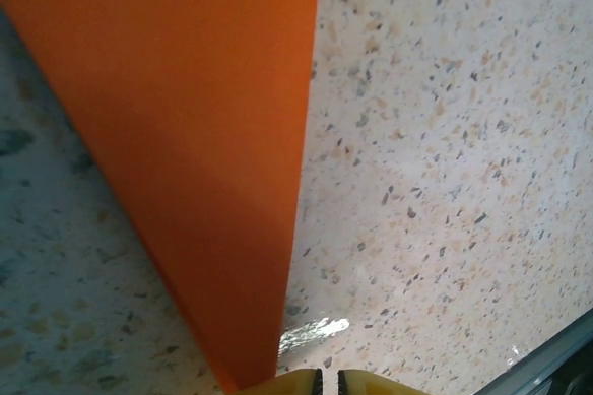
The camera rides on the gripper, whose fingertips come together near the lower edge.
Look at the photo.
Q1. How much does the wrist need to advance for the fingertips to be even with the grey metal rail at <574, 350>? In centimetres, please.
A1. 14.0

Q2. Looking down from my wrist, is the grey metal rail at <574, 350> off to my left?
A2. No

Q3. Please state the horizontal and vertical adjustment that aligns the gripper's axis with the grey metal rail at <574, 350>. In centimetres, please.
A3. 16.6 right, 11.3 down

